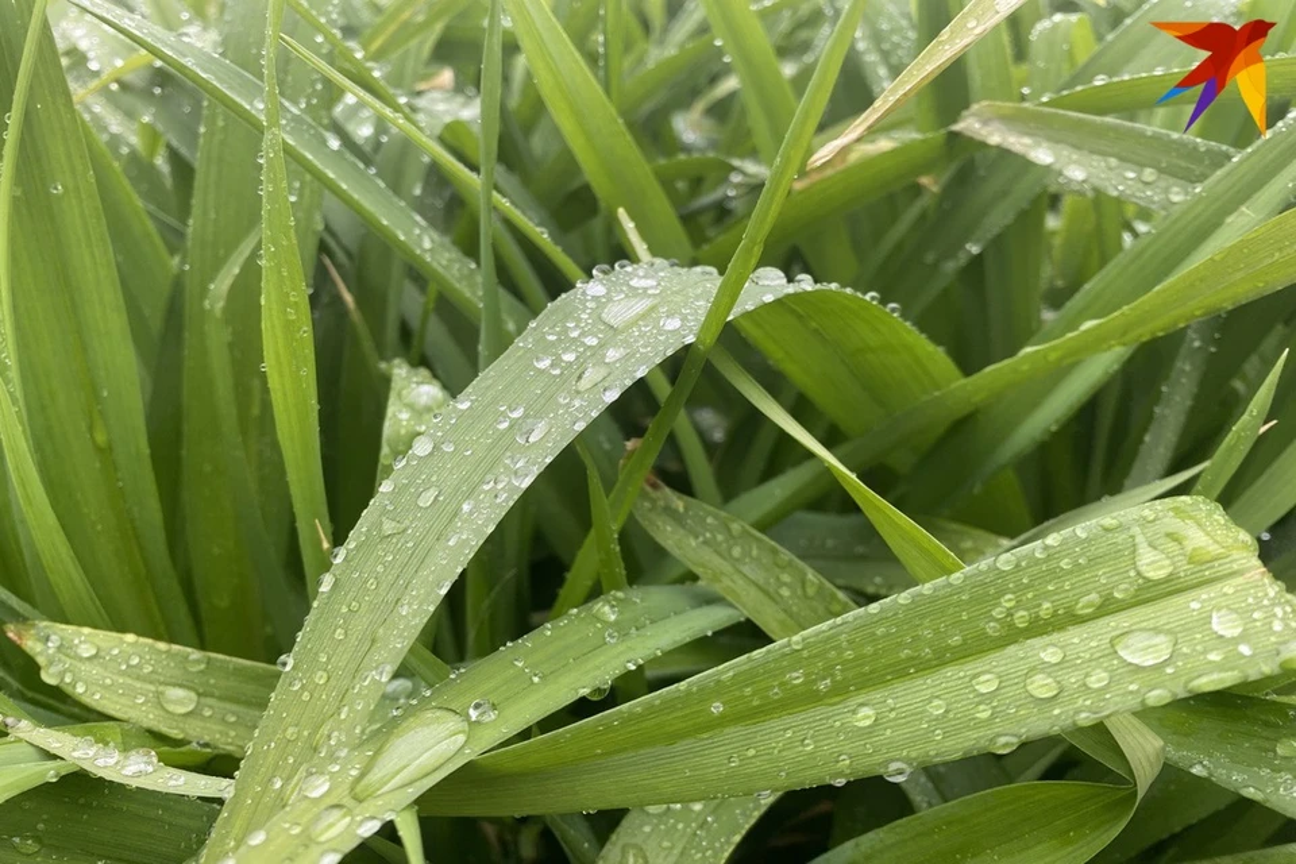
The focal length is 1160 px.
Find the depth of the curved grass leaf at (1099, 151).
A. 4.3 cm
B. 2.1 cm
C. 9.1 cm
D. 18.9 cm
D. 18.9 cm
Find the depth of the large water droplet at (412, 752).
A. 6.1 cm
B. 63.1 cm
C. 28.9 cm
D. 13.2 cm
D. 13.2 cm
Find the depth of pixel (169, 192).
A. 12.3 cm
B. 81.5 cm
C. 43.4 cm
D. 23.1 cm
D. 23.1 cm
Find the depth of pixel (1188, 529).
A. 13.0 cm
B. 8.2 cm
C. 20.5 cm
A. 13.0 cm
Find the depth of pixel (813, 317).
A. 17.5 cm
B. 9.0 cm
A. 17.5 cm
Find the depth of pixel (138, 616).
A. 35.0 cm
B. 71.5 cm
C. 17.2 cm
C. 17.2 cm
